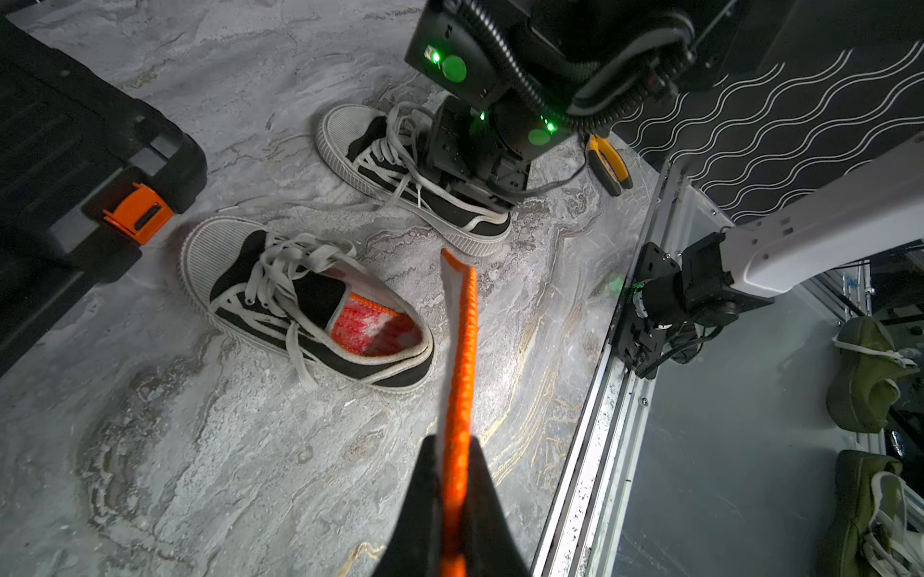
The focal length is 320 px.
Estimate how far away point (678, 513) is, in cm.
39.6
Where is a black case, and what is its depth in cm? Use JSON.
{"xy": [84, 141], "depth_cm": 23.4}
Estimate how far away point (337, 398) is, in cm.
30.9
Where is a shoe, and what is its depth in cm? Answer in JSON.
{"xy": [287, 293], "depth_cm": 25.0}
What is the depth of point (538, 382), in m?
0.39
